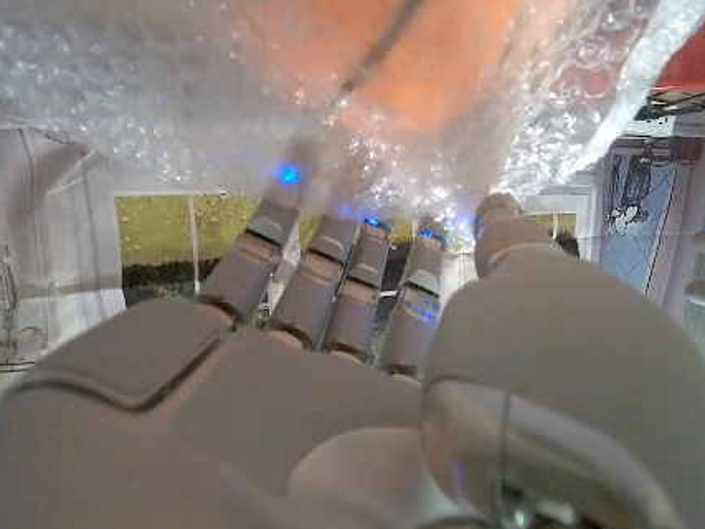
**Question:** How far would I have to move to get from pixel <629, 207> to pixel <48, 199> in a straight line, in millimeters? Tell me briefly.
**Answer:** approx 852 mm

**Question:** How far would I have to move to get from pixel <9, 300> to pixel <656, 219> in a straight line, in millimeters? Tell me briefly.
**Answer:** approx 958 mm

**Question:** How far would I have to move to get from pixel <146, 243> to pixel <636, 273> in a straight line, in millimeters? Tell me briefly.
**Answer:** approx 801 mm

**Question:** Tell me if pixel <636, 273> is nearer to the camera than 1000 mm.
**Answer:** Yes

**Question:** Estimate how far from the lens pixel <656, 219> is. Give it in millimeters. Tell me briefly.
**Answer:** The depth is 666 mm.

